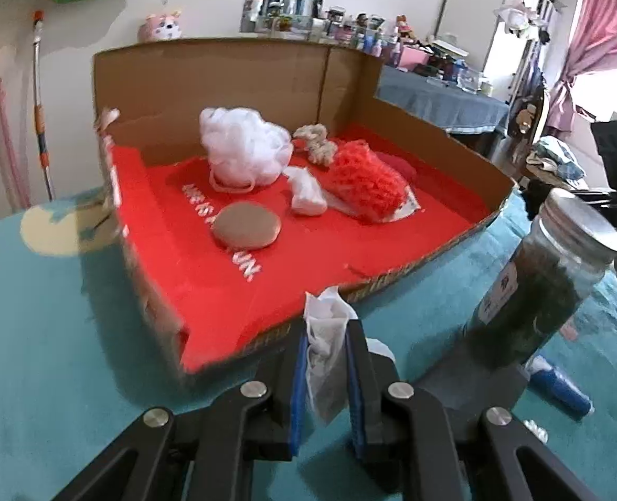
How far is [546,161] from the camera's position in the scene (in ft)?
5.30

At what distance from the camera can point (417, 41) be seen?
4.793ft

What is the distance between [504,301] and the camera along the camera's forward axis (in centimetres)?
16.6

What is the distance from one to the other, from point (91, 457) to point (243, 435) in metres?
0.13

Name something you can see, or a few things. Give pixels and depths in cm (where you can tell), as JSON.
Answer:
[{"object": "white mesh bath puff", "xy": [242, 145]}, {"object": "red crocheted pouch", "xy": [365, 186], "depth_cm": 28.5}, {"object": "beige knotted scrap", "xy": [316, 142], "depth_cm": 38.1}, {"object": "crumpled white tissue-like wad", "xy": [325, 345], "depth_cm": 12.0}, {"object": "metal lid", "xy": [585, 224], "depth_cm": 11.9}]

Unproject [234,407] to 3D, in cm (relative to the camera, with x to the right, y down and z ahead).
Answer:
(-1.8, 3.8, 7.0)

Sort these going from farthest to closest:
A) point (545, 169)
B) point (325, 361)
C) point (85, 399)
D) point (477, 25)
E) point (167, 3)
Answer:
point (545, 169)
point (477, 25)
point (167, 3)
point (85, 399)
point (325, 361)

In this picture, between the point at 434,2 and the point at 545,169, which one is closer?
the point at 434,2

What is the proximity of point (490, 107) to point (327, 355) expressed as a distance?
1646mm

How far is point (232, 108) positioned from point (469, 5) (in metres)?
1.98

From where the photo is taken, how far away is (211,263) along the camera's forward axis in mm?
228

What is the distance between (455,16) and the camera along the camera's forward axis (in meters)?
1.47

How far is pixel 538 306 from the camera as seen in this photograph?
0.481 feet

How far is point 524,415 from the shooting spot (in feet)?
0.54

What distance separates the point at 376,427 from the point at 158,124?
0.34 m

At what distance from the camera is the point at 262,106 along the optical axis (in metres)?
0.36

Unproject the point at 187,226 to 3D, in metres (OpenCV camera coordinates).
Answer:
(-0.101, -0.019, 0.255)

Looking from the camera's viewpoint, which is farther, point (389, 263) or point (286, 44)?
point (286, 44)
